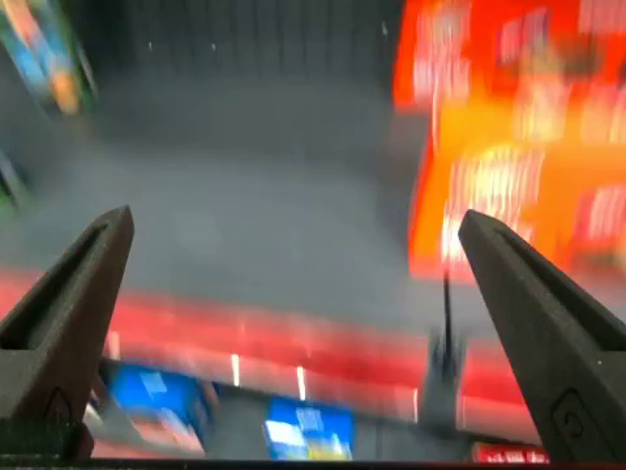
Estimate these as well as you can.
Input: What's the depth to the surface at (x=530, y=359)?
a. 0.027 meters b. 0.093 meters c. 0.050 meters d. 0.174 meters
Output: b. 0.093 meters
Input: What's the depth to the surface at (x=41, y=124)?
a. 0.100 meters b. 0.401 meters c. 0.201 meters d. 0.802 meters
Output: b. 0.401 meters
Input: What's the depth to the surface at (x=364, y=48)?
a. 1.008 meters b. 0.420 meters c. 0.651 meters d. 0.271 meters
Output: b. 0.420 meters
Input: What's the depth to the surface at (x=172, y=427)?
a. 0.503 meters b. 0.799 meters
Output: a. 0.503 meters
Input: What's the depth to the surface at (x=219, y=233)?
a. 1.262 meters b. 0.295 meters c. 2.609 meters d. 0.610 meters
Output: b. 0.295 meters
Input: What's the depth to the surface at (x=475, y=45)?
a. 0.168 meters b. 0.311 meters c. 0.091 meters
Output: b. 0.311 meters
